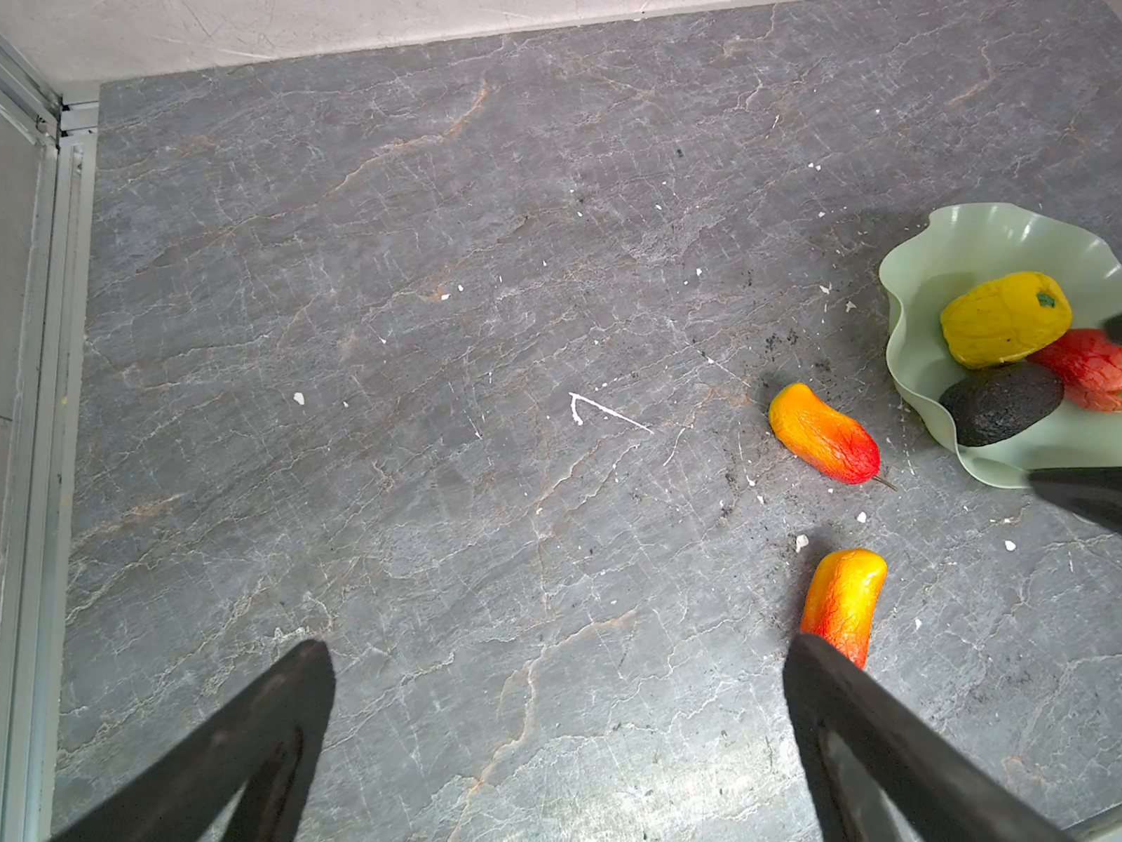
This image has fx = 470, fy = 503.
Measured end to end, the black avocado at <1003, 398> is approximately 7.9cm.
